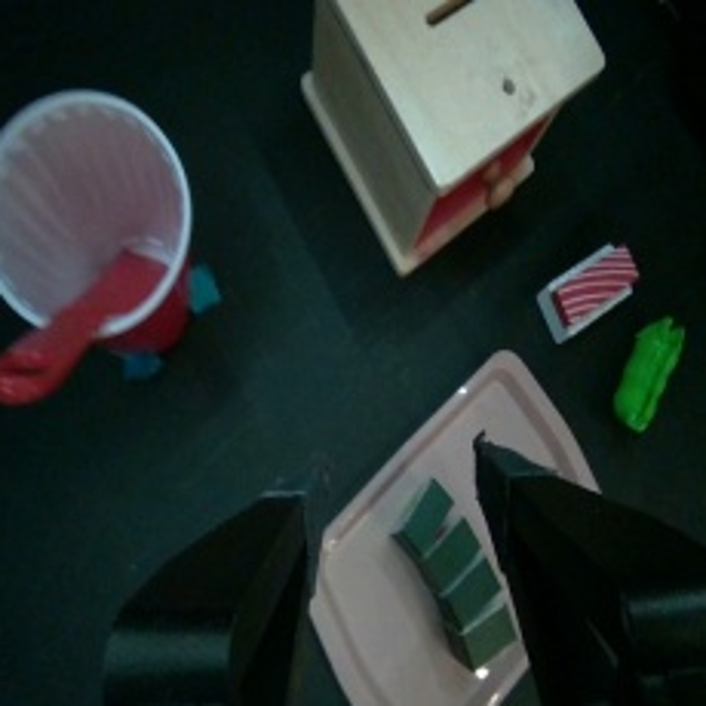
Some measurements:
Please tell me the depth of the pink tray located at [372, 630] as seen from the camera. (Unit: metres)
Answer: I'd say 0.343 m.
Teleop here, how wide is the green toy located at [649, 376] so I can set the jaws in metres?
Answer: Looks like 0.035 m.
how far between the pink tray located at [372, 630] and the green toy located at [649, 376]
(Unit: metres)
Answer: Just about 0.277 m.
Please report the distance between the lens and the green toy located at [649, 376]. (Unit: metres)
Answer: I'd estimate 0.404 m.
